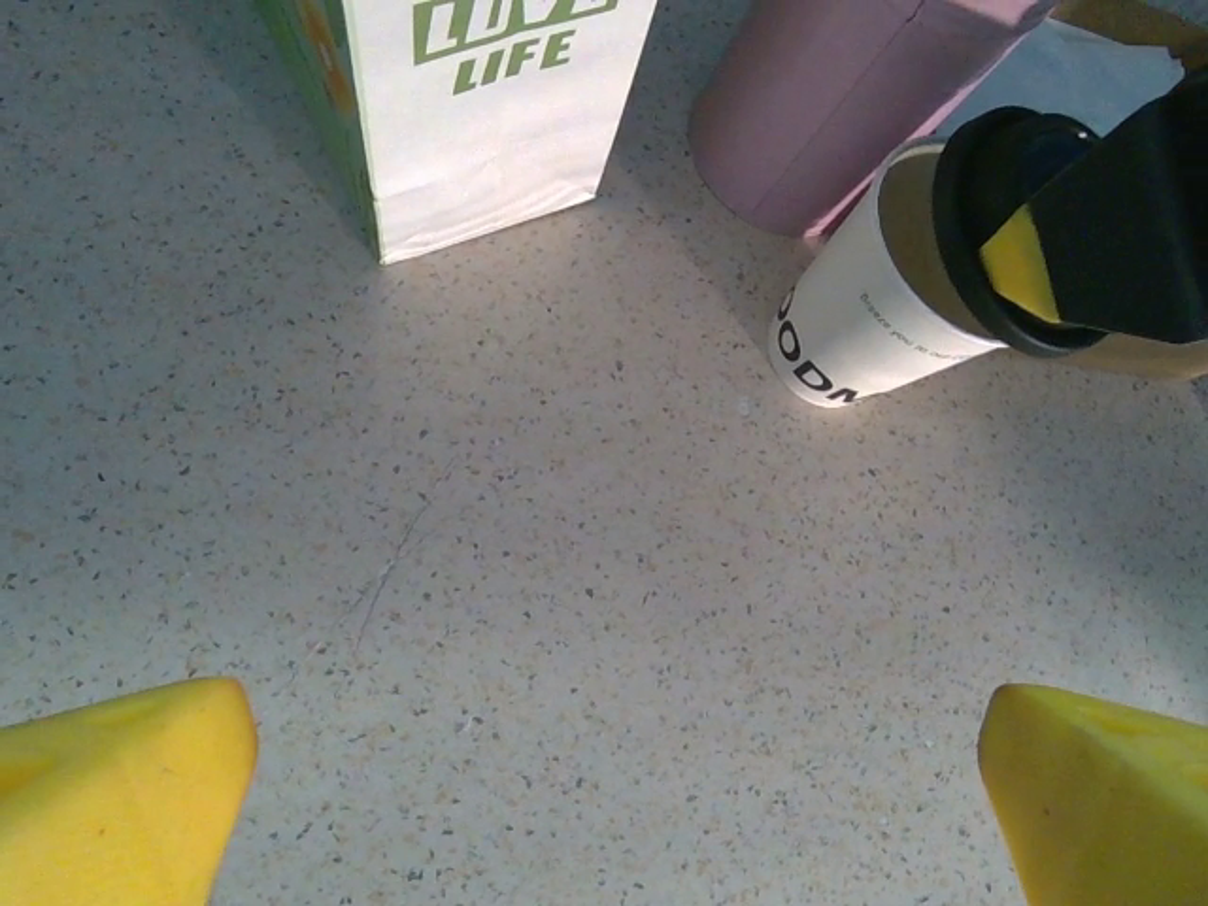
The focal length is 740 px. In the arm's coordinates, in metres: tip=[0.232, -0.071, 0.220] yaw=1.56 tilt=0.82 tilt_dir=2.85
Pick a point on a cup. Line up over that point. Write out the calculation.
Cup: pixel (859, 321)
Spot straight below the gripper: (461, 695)
Gap right in the image ≈ 0.138 m
Gap up in the image ≈ 0.143 m
Image right, in the arm's axes = (cos(yaw), sin(yaw)) = (cos(1.56), sin(1.56)) = (0.011, 1.000)
Image up, in the arm's axes = (-sin(yaw), cos(yaw)) = (-1.000, 0.011)
Move = gap right * image right + gap up * image up = 0.138 * (0.011, 1.000) + 0.143 * (-1.000, 0.011) = (-0.141, 0.140) m
Target = tip + move = (0.232, -0.071) + (-0.141, 0.140) = (0.091, 0.069) m
Length of the move = sqrt((-0.141)^2 + 0.140^2) = 0.199 m
Lined up to begin with (within 0.02 m)? 0.199 >= 0.02, so no
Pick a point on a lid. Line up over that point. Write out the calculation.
Lid: pixel (967, 180)
Spot straight below the gripper: (461, 695)
Gap right in the image ≈ 0.141 m
Gap up in the image ≈ 0.165 m
Image right, in the arm's axes = (cos(yaw), sin(yaw)) = (cos(1.56), sin(1.56)) = (0.011, 1.000)
Image up, in the arm's axes = (-sin(yaw), cos(yaw)) = (-1.000, 0.011)
Move = gap right * image right + gap up * image up = 0.141 * (0.011, 1.000) + 0.165 * (-1.000, 0.011) = (-0.163, 0.143) m
Target = tip + move = (0.232, -0.071) + (-0.163, 0.143) = (0.069, 0.072) m
Length of the move = sqrt((-0.163)^2 + 0.143^2) = 0.217 m
Lined up to begin with (within 0.02 m)? 0.217 >= 0.02, so no
